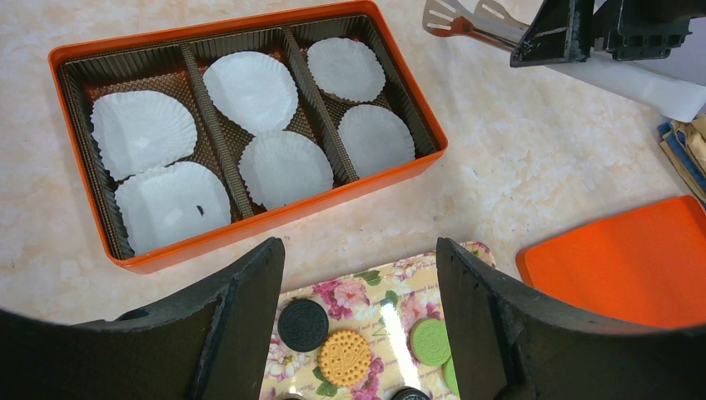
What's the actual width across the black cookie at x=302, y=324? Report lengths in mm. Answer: 46 mm, roughly.
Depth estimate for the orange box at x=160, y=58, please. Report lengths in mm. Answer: Maybe 352 mm.
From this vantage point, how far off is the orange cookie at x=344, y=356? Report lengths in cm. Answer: Somewhere near 32.7 cm.
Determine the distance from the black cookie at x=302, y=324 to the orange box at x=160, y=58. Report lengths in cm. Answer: roughly 29.2 cm
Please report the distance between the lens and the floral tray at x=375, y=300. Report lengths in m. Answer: I'd say 0.361 m.
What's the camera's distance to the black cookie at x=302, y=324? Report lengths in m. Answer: 0.326 m or so.
